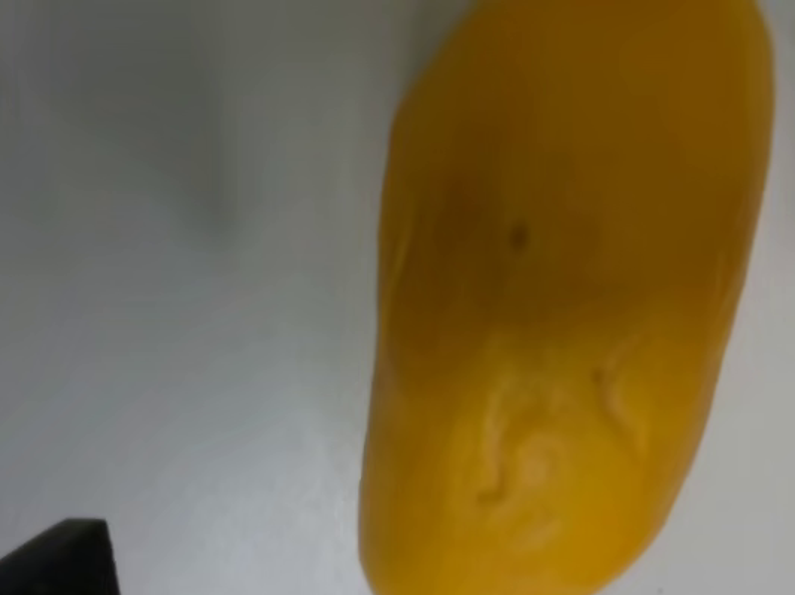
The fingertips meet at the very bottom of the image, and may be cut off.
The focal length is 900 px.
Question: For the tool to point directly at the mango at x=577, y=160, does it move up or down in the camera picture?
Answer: up

